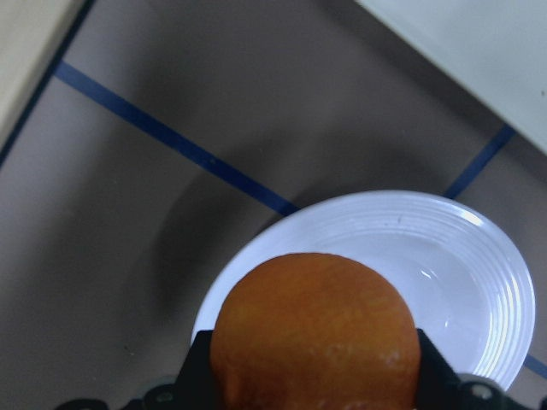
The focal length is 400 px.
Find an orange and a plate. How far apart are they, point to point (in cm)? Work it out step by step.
Orange: at (314, 332), depth ≈ 12.3 cm
Plate: at (460, 275), depth ≈ 25.0 cm
Offset in the image plane ≈ 10.5 cm
Depth offset = 25.0 − 12.3 = 12.7 cm
Total distance = √(offset in the image plane² + depth offset²) = √(10.5² + 12.7²) = 16.5 cm
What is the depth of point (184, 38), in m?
0.21
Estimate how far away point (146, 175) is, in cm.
23.0
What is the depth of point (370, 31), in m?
0.21
